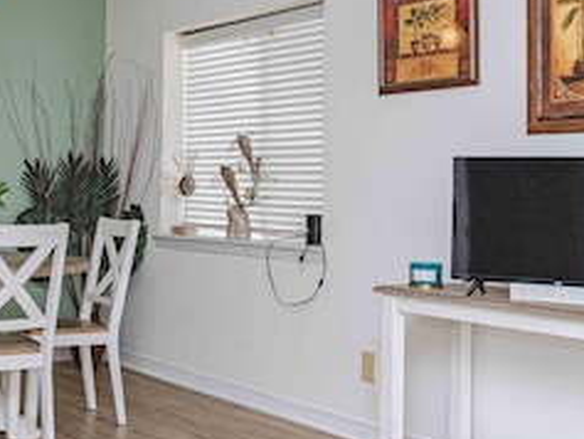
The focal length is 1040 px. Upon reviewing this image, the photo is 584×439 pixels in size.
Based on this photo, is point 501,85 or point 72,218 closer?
point 501,85

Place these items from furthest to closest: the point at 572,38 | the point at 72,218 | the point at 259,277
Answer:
the point at 72,218
the point at 259,277
the point at 572,38

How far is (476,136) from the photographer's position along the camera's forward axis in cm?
417

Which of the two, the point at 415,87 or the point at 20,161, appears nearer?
the point at 415,87

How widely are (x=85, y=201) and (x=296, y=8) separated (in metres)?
1.98

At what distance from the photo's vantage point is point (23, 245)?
163 inches

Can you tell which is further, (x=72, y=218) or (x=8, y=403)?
(x=72, y=218)

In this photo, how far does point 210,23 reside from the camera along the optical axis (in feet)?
19.2

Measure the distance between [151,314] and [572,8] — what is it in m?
3.36

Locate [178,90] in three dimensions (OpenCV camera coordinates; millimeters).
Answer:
(-689, -785, 6242)

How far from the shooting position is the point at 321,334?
195 inches

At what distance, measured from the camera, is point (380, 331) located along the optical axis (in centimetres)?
418

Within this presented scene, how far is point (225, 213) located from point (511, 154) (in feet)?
7.47

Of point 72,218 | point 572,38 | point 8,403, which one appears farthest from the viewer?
point 72,218

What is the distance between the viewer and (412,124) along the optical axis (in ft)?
14.7

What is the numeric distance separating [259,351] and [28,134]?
2.24 meters

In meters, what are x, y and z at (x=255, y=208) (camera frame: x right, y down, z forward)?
(-0.21, -0.07, 5.71)

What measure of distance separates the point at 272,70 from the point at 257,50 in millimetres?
194

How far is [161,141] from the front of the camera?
623cm

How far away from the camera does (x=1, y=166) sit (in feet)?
20.9

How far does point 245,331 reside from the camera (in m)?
5.47

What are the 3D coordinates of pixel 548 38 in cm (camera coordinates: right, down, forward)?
(94, -67, 386)

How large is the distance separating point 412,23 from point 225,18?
1.57 meters
